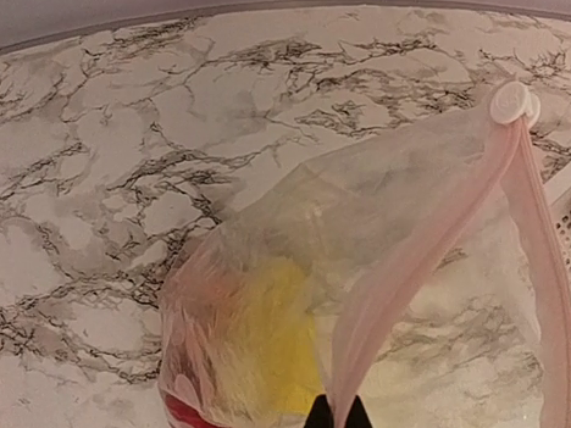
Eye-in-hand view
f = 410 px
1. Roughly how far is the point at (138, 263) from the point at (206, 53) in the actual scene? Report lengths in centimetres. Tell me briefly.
I get 24.2 cm.
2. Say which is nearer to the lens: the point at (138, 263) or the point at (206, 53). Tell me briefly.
Should be the point at (138, 263).
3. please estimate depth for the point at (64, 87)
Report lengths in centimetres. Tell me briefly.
Roughly 42.8 cm.
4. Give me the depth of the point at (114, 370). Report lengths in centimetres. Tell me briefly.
It's 34.6 cm away.
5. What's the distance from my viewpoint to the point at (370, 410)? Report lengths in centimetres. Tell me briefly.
About 33.7 cm from the camera.
